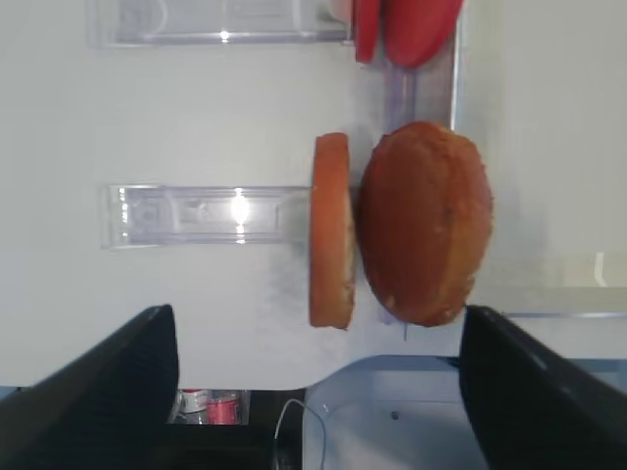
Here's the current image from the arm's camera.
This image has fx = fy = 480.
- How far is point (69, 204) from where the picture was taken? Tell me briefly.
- Depth: 0.289m.
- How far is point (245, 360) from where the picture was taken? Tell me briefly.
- Depth: 0.299m.
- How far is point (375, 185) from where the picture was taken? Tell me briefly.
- Depth: 0.244m.
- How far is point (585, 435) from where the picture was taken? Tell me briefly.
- Depth: 0.069m.
